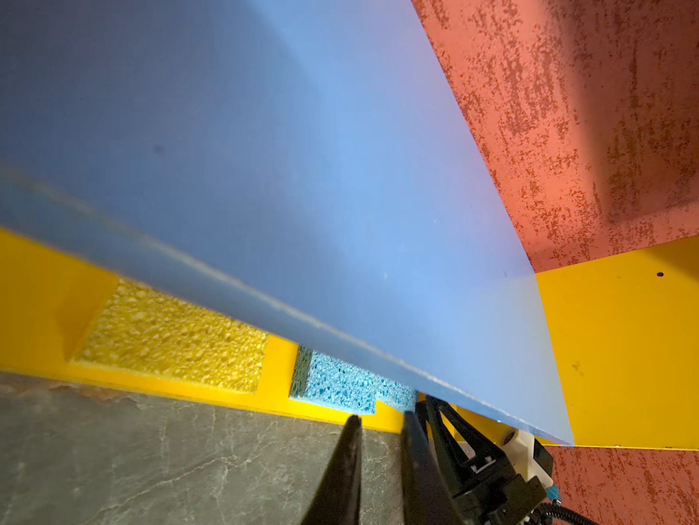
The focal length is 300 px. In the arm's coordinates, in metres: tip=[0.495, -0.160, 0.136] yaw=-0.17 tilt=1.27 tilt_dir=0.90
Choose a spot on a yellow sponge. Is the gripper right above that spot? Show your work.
Yellow sponge: pixel (153, 334)
Where the gripper would land: (186, 433)
Gap right in the image ≈ -0.038 m
Gap up in the image ≈ 0.034 m
Image right, in the arm's axes = (cos(yaw), sin(yaw)) = (cos(-0.17), sin(-0.17)) = (0.986, -0.169)
Image up, in the arm's axes = (-sin(yaw), cos(yaw)) = (0.169, 0.986)
Move = gap right × image right + gap up × image up = -0.038 × (0.986, -0.169) + 0.034 × (0.169, 0.986) = (-0.032, 0.040) m
Goal = tip + move = (0.495, -0.160) + (-0.032, 0.040) = (0.463, -0.120) m
Length of the move = √((-0.032)² + 0.040²) = 0.051 m
Lined up (within 0.02 m)? 0.051 ≥ 0.02, so no
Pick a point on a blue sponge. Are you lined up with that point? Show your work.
Blue sponge: pixel (331, 383)
Where the gripper would land: (186, 433)
Gap right in the image ≈ 0.074 m
Gap up in the image ≈ 0.029 m
Image right, in the arm's axes = (cos(yaw), sin(yaw)) = (cos(-0.17), sin(-0.17)) = (0.986, -0.169)
Image up, in the arm's axes = (-sin(yaw), cos(yaw)) = (0.169, 0.986)
Move = gap right × image right + gap up × image up = 0.074 × (0.986, -0.169) + 0.029 × (0.169, 0.986) = (0.078, 0.016) m
Goal = tip + move = (0.495, -0.160) + (0.078, 0.016) = (0.573, -0.144) m
Length of the move = √(0.078² + 0.016²) = 0.080 m
Lined up (within 0.02 m)? 0.080 ≥ 0.02, so no
